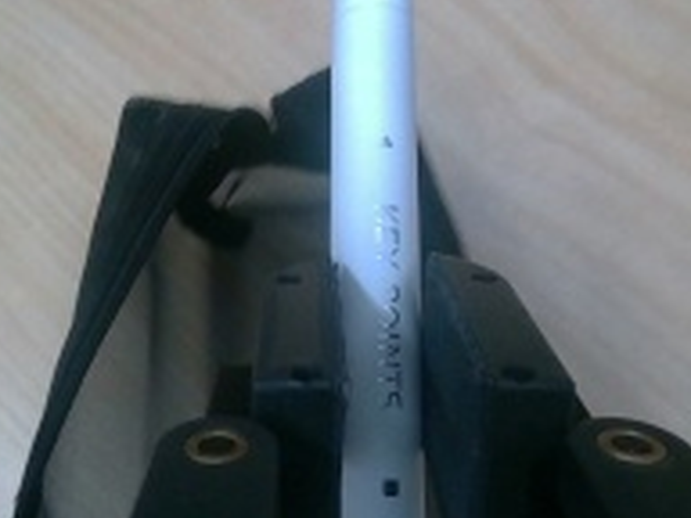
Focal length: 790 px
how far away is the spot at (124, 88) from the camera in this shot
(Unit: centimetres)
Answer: Roughly 25.8 centimeters.
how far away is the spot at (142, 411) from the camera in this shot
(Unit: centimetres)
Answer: Roughly 20.9 centimeters.
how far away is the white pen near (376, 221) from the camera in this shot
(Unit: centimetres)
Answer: Roughly 9.9 centimeters.
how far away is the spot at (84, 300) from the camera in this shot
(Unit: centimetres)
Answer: Roughly 15.4 centimeters.
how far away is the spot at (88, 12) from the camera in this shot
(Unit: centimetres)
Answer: Roughly 27.3 centimeters.
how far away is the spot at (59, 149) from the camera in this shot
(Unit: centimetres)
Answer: Roughly 25.1 centimeters.
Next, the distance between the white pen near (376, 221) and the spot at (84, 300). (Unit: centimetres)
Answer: I get 8.0 centimeters.
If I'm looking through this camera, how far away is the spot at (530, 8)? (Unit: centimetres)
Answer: Maybe 25.7 centimeters.
